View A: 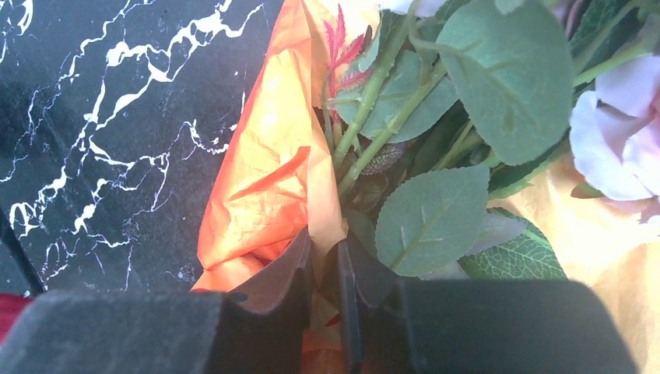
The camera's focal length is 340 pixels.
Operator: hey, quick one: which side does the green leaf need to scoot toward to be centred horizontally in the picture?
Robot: left
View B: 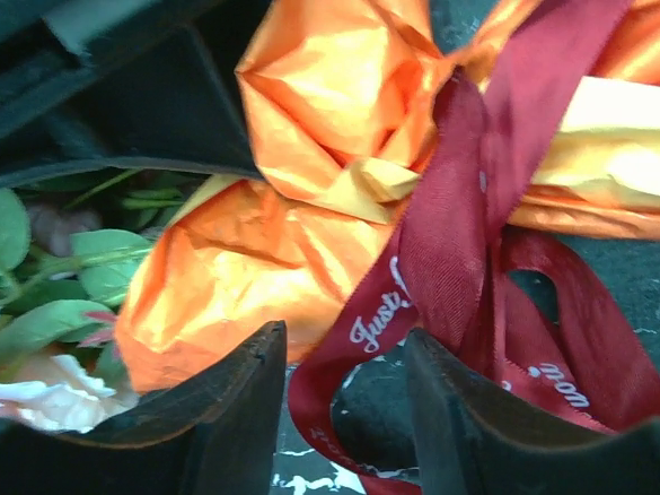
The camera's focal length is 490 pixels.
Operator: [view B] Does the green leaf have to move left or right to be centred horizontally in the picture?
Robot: right
